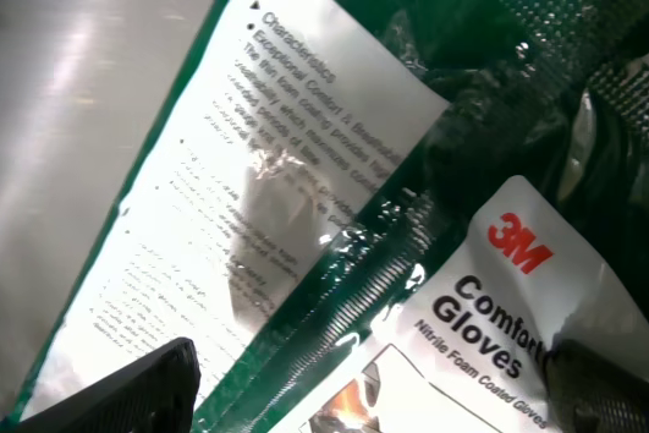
pointing at the package: required horizontal and vertical move
[A] right by 1.6 centimeters, up by 3.8 centimeters
[B] right by 1.6 centimeters, down by 3.8 centimeters
Answer: A
Along the gripper's forward direction, how far do the fingertips have left to the package?
Answer: 1.2 centimeters
